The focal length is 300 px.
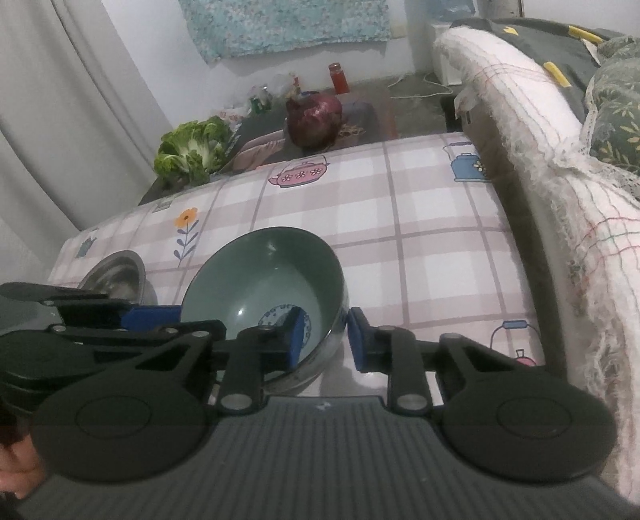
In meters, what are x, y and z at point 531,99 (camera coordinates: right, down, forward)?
(0.200, -0.144, 0.214)

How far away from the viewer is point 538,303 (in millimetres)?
176

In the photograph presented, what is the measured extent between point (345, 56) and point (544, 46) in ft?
5.030

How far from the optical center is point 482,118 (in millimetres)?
315

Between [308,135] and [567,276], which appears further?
[308,135]

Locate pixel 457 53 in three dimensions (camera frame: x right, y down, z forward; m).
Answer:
(0.197, -0.289, 0.348)

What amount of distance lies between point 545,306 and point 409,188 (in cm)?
16.5

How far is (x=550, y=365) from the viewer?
0.491ft

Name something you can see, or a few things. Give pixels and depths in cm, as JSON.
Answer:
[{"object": "green bowl", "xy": [264, 276], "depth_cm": 19.8}]

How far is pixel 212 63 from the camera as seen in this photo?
5.313 ft

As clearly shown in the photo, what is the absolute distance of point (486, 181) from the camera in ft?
0.836

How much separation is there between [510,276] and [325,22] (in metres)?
1.778

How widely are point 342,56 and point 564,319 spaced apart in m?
1.843

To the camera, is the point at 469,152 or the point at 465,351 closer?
the point at 465,351

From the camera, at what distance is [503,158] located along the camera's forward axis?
0.263 metres

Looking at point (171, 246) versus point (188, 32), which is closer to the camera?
point (171, 246)

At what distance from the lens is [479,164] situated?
272mm

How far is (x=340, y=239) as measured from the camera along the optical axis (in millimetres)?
259
